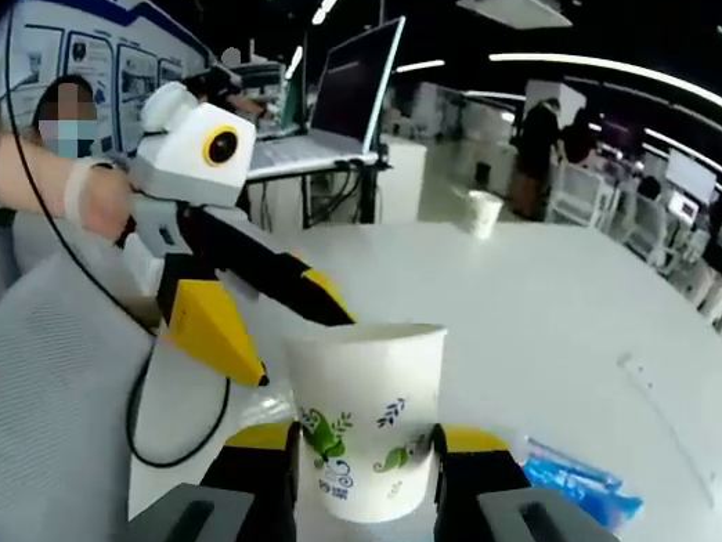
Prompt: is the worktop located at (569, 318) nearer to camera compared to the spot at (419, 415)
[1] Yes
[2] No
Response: [2] No

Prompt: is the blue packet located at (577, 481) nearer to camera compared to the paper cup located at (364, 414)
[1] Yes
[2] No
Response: [2] No

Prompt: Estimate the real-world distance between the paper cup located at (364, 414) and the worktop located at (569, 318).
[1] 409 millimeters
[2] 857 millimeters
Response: [1] 409 millimeters

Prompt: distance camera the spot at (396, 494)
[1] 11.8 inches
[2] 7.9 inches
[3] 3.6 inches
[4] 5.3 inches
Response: [3] 3.6 inches

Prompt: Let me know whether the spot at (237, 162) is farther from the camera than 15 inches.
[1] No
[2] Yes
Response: [1] No

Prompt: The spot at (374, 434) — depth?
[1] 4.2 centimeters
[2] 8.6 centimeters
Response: [2] 8.6 centimeters

